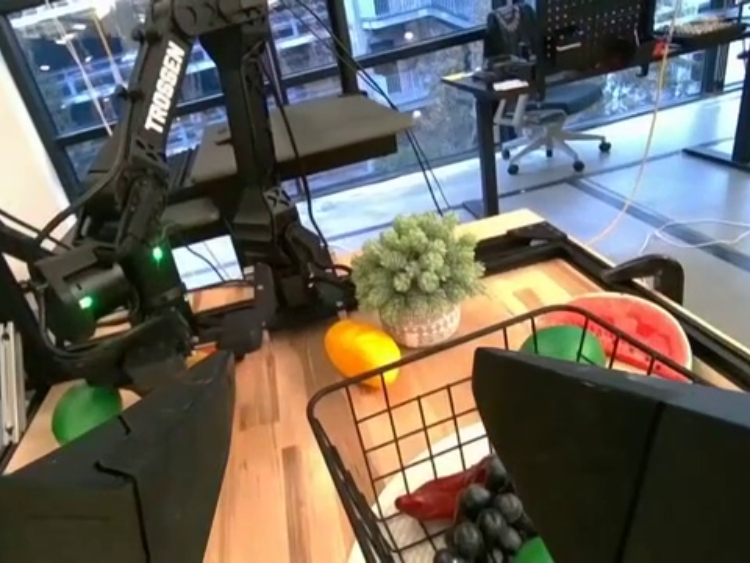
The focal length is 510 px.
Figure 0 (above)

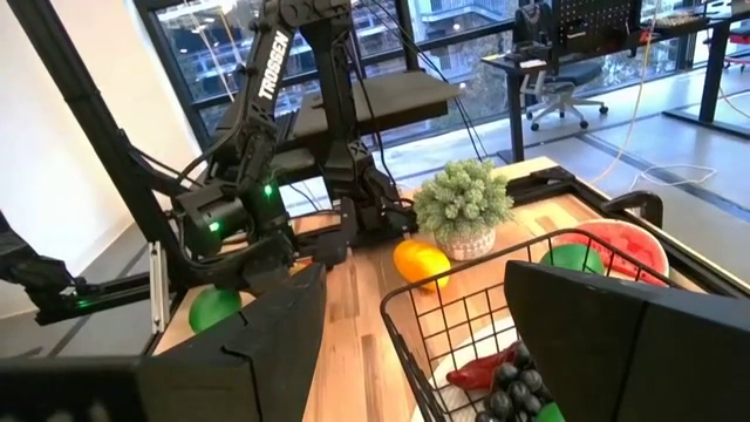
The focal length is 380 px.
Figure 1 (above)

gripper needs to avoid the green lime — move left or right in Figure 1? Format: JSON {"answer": "left"}
